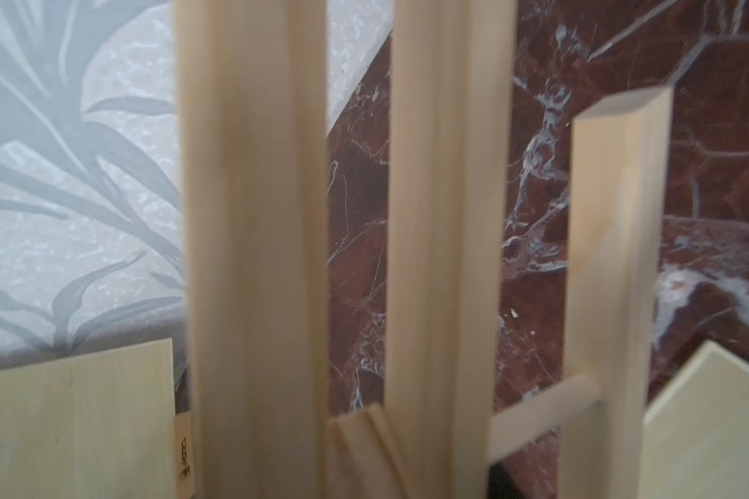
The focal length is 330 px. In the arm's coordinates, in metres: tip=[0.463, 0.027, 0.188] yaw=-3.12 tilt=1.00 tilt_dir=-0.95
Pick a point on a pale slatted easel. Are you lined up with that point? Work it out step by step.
Pale slatted easel: at (415, 447)
Where the gripper would land, going straight down: (527, 357)
Gap right in the picture: about 0.032 m, ignoring height (the point only appears left of the landing spot because of the viewpoint)
Gap up in the picture: about -0.002 m
Picture right, in the arm's axes = (cos(yaw), sin(yaw)) = (cos(-3.12), sin(-3.12)) = (-1.000, -0.022)
Picture up, in the arm's axes = (-sin(yaw), cos(yaw)) = (0.022, -1.000)
Move = gap right * picture right + gap up * picture up = 0.032 * (-1.000, -0.022) + (-0.002) * (0.022, -1.000) = (-0.032, 0.001) m
New position = tip + move = (0.463, 0.027) + (-0.032, 0.001) = (0.431, 0.028) m
Length of the move = sqrt((-0.032)^2 + 0.001^2) = 0.032 m
Lined up (within 0.02 m)? 0.032 >= 0.02, so no
